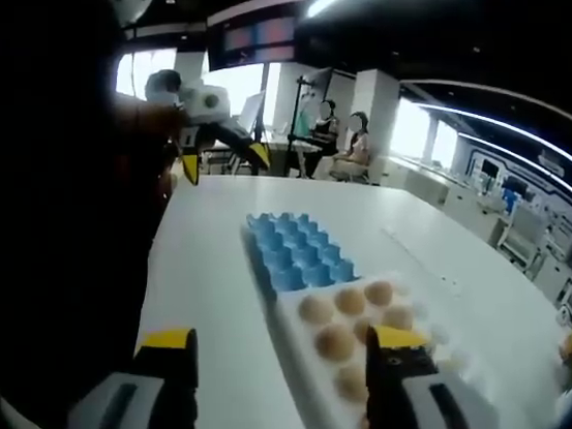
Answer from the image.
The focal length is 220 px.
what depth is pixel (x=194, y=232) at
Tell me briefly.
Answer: It's 0.425 m away.
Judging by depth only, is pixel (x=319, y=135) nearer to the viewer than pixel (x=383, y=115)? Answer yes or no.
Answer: yes
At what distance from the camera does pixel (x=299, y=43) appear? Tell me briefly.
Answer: I'd say 0.679 m.
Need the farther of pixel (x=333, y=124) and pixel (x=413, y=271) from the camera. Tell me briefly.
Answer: Pixel (x=333, y=124) is farther.
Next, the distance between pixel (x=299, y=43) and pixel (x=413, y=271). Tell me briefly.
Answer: Roughly 0.885 m.
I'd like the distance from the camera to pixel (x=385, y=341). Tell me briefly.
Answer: The camera is 0.081 m from pixel (x=385, y=341).
